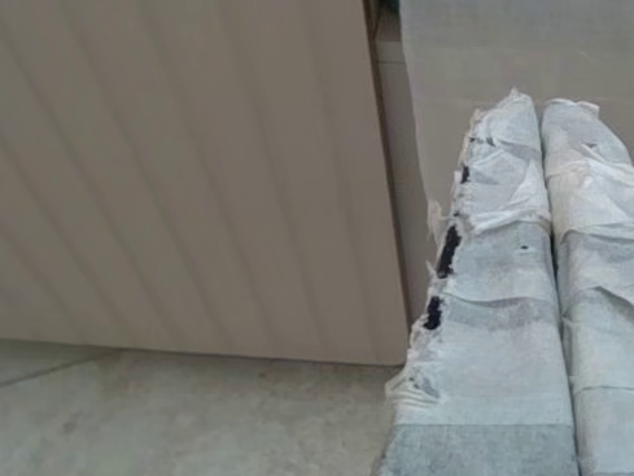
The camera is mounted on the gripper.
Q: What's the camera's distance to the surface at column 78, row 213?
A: 63.1 cm
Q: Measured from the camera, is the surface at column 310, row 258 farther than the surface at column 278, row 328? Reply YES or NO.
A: NO
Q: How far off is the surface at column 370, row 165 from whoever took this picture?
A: 53.2 cm
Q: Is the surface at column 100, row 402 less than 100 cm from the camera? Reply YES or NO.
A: YES
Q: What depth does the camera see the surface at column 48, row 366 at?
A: 87.1 cm
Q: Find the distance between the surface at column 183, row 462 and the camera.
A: 79.3 cm
